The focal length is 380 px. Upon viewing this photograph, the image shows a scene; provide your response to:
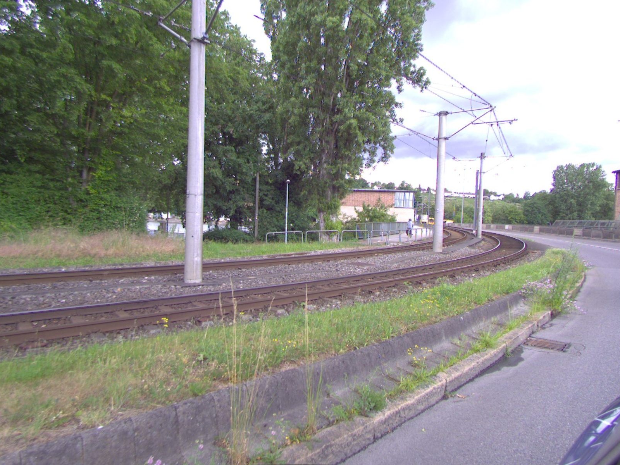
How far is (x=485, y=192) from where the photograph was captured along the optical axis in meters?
32.0

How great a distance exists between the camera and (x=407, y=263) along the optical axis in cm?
1448

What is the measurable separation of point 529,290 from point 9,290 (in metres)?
9.76

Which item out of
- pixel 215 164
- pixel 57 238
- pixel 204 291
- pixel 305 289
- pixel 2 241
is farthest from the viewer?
pixel 215 164

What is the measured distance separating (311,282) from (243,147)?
17.8 metres

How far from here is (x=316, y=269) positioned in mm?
11693

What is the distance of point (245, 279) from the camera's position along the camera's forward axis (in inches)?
384

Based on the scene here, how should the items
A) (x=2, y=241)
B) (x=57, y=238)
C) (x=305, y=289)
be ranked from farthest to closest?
(x=57, y=238) → (x=2, y=241) → (x=305, y=289)

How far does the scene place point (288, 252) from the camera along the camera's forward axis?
16520 millimetres

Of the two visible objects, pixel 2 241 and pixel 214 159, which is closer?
pixel 2 241

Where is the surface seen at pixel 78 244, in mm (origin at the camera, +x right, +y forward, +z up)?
(-7478, 12171, -364)

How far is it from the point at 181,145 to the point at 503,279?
71.8ft

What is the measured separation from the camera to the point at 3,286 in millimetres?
7076

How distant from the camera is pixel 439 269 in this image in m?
13.2

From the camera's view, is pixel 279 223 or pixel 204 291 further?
pixel 279 223

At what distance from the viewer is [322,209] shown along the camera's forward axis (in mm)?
24871

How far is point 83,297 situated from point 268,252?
936 centimetres

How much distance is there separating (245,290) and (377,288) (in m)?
2.77

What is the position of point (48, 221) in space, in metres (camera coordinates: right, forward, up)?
(-10.29, 14.82, 0.41)

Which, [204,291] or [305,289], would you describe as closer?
[204,291]

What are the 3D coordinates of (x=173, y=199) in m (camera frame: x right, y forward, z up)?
(-18.34, 51.09, 4.22)

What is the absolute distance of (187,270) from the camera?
887cm

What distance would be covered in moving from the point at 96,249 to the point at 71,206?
4.23m
